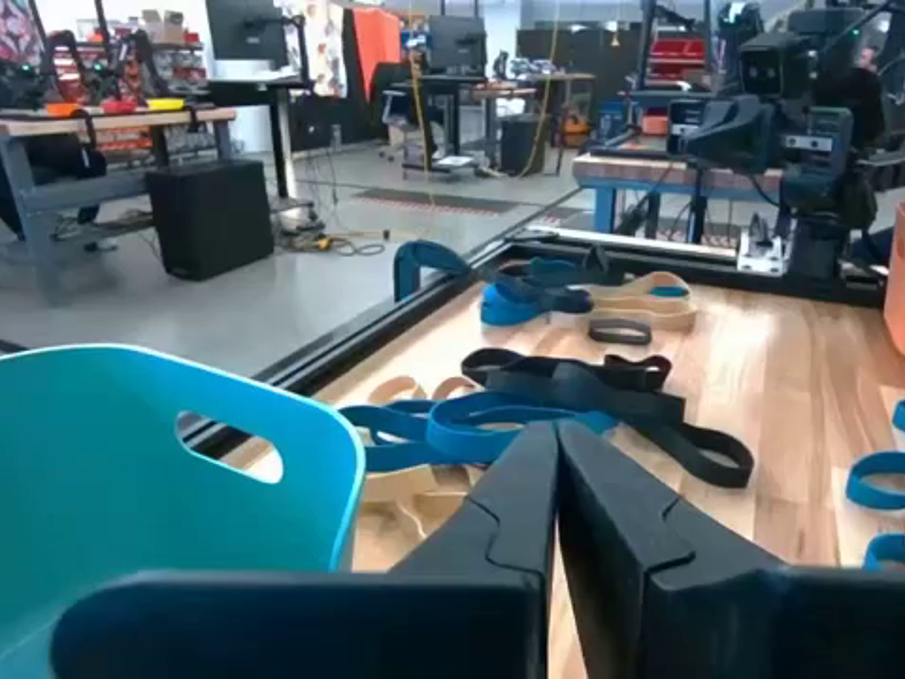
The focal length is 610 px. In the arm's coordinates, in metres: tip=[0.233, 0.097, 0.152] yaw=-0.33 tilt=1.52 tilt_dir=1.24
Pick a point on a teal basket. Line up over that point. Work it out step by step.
Teal basket: at (57, 493)
Spot straight below the gripper: below the picture
Gap right in the picture: about -0.207 m
Gap up in the picture: about 0.125 m
Picture right, in the arm's axes = (cos(yaw), sin(yaw)) = (cos(-0.33), sin(-0.33)) = (0.946, -0.324)
Picture up, in the arm's axes = (-sin(yaw), cos(yaw)) = (0.324, 0.946)
Move = gap right * picture right + gap up * picture up = -0.207 * (0.946, -0.324) + 0.125 * (0.324, 0.946) = (-0.155, 0.185) m
Target = tip + move = (0.233, 0.097) + (-0.155, 0.185) = (0.078, 0.282) m
Length of the move = sqrt((-0.155)^2 + 0.185^2) = 0.241 m
Lined up before the move (within 0.02 m)? 0.241 >= 0.02, so no
